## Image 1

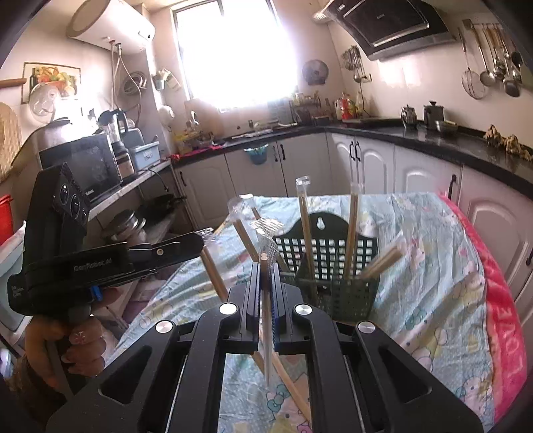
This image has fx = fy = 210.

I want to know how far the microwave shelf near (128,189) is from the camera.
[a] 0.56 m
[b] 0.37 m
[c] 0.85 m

c

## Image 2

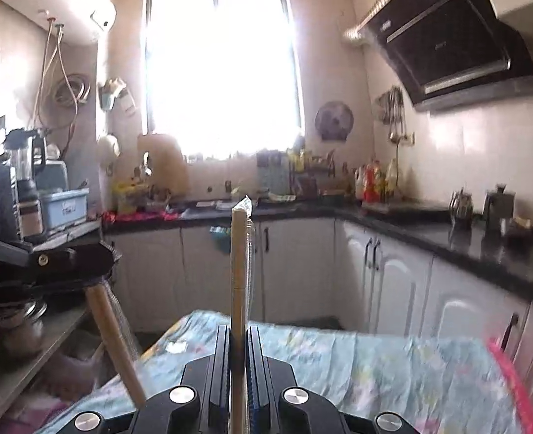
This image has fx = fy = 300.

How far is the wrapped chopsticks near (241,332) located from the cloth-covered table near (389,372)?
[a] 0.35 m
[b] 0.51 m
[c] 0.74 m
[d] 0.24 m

b

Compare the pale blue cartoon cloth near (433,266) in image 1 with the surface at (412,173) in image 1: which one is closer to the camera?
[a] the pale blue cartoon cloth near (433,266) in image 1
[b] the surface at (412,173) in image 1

a

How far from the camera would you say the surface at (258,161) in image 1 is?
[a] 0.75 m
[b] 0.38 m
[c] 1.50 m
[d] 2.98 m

c

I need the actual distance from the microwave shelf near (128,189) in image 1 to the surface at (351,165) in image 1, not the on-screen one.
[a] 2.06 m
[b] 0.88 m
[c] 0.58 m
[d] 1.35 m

d

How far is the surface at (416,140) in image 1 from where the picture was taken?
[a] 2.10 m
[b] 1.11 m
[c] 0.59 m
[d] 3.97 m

c

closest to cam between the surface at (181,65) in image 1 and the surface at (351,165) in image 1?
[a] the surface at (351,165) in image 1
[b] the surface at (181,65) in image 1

a

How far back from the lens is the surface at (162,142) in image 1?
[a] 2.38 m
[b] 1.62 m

b

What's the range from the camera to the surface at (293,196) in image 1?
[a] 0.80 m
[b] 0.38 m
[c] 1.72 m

c

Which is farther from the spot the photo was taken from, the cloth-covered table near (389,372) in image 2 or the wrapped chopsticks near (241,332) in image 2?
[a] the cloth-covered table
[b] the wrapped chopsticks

a

